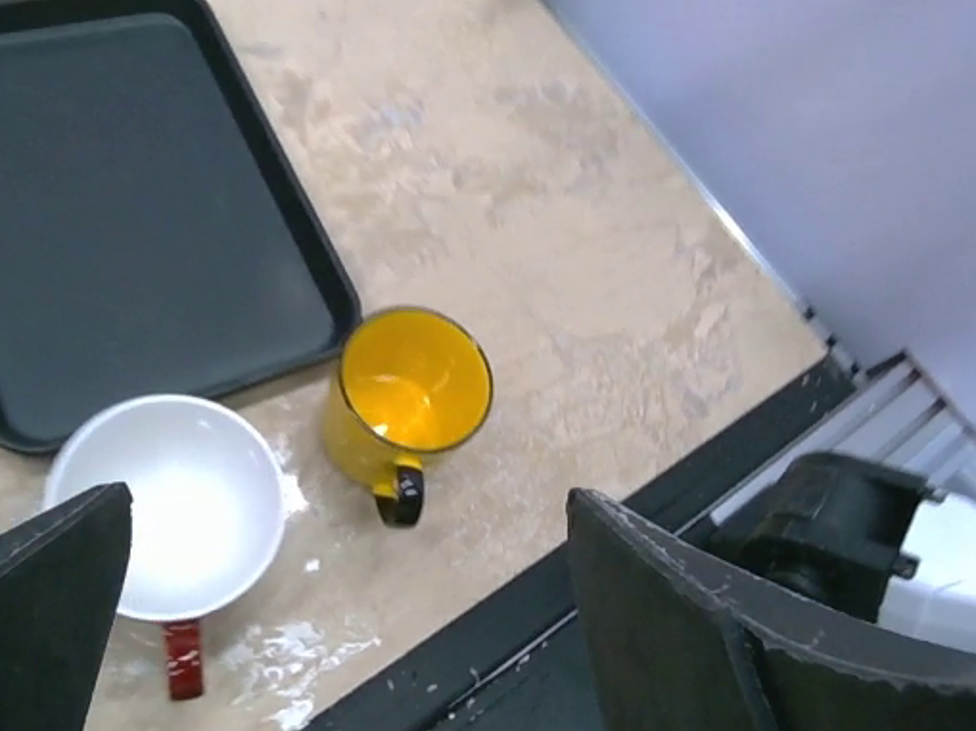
Would lining up on the yellow mug mean heading right? Return a boolean.

true

Along the tool's pointing axis, how far past the tip is the black tray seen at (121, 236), in mm? Leave out the unit.

327

Say whether the arm needs to shift left or right to align with the black tray.

left

